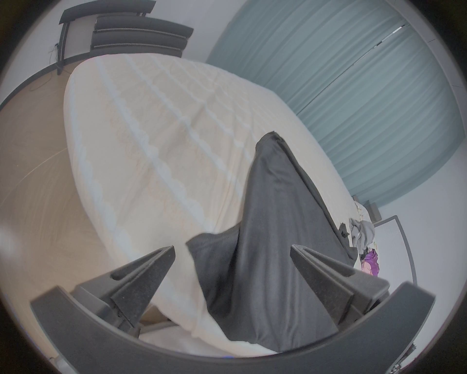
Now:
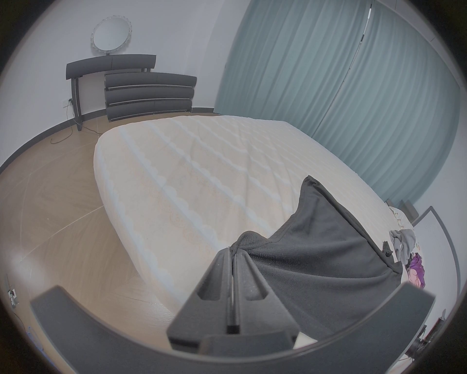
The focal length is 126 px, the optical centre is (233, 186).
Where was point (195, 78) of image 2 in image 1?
[191, 29]
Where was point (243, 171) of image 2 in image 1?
[201, 102]
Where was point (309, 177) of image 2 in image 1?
[274, 132]
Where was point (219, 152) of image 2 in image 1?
[183, 84]
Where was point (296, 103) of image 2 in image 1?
[291, 78]
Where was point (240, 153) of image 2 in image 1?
[206, 91]
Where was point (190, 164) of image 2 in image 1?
[148, 86]
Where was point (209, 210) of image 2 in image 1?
[150, 120]
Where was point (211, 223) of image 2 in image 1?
[147, 129]
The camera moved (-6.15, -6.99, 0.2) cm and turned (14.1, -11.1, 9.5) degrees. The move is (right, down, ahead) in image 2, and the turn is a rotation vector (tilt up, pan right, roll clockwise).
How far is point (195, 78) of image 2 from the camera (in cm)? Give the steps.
Match in image 1: (191, 29)
Lens distortion: too large to triangulate
Depth by eye ~ 139.1 cm
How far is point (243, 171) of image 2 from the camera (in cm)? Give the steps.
Match in image 1: (201, 102)
Lens distortion: too large to triangulate
Depth by eye ~ 27.4 cm
